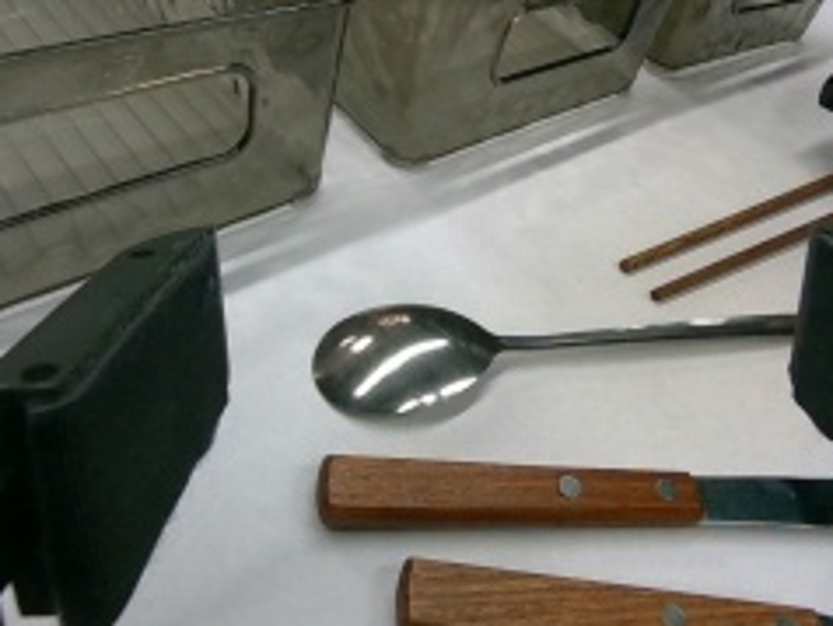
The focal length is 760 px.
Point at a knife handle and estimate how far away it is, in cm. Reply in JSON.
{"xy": [376, 491], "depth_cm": 17.8}
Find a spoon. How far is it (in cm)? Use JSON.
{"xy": [404, 358], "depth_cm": 21.9}
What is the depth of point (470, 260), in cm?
25.7
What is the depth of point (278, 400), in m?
0.200
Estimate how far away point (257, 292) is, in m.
0.226
